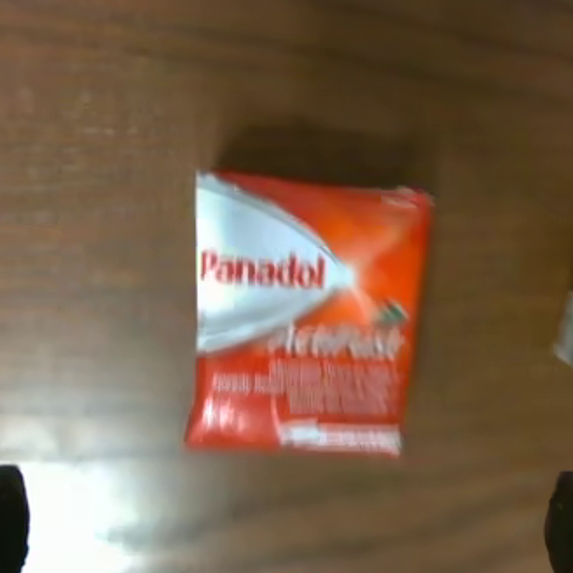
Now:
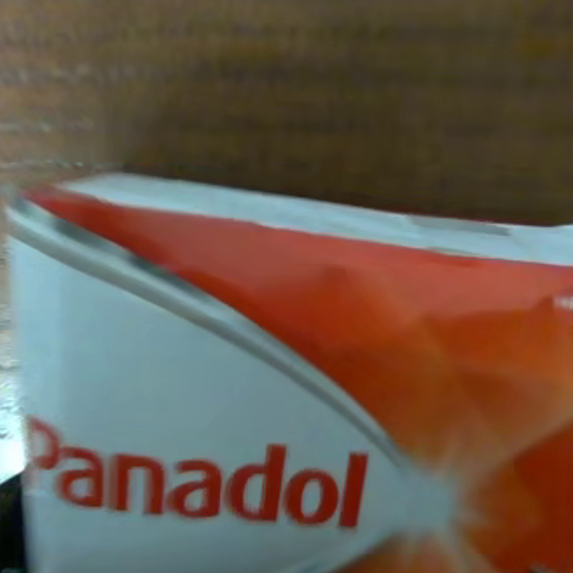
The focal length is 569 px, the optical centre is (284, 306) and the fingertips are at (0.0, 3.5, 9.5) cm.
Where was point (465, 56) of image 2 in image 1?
[346, 123]
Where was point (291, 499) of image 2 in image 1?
[299, 276]
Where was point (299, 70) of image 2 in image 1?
[283, 130]
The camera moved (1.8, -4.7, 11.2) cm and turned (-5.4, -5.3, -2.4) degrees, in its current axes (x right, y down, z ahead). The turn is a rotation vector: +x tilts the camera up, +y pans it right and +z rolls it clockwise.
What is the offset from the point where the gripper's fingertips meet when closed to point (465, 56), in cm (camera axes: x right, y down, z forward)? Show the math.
In image 1: (346, 123)
Lens distortion: small
Without the rotation = (346, 123) rotated by (5.4, 5.3, 2.4) degrees = (412, 62)
Shift in x = 412 - 465 = -53 px
Pixels from centre = 412 - 284 = 128 px
Depth = (focal length * move right - pixels from centre * move ahead) / shift = (569 * 1.8 - 128 * 11.2) / (-53) = (1024.2 - 1433.6) / (-53) = -409.4 / (-53) = 7.7 cm
Right of the camera = (x - centre x) * depth / focal length = (465 - 284) * 7.7 / 569 = 2.4 cm
Down from the camera = (y - centre y) * depth / focal length = (56 - 306) * 7.7 / 569 = -3.4 cm
From the fingertips = (right, down, depth) - fingertips = (2.4, -3.4, 7.7) - (0.0, 3.5, 9.5) = (2.4, -6.9, -1.8) cm
Between the fingers? no
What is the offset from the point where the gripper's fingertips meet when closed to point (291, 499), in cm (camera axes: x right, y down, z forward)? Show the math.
In image 1: (299, 276)
Lens distortion: small
Without the rotation = (299, 276) rotated by (5.4, 5.3, 2.4) degrees = (355, 223)
Shift in y = 223 - 499 = -276 px
Pixels from centre = 223 - 306 = -83 px
Depth = (focal length * move down - pixels from centre * move ahead) / shift = (569 * (-4.7) - (-83) * 11.2) / (-276) = (-2674.3 - (-929.6)) / (-276) = -1744.7 / (-276) = 6.3 cm
Right of the camera = (x - centre x) * depth / focal length = (291 - 284) * 6.3 / 569 = 0.1 cm
Down from the camera = (y - centre y) * depth / focal length = (499 - 306) * 6.3 / 569 = 2.1 cm
From the fingertips = (right, down, depth) - fingertips = (0.1, 2.1, 6.3) - (0.0, 3.5, 9.5) = (0.1, -1.4, -3.2) cm
Between the fingers? no
